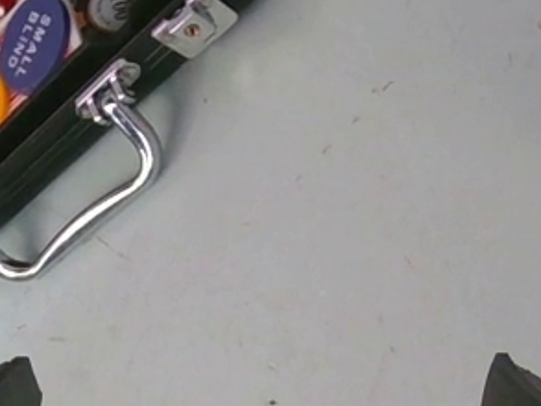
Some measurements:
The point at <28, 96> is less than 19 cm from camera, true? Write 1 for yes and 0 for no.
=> 0
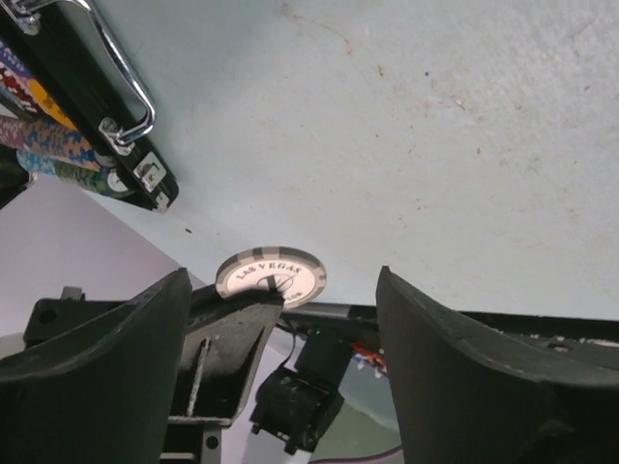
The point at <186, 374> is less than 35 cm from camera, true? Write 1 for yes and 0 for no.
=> 1
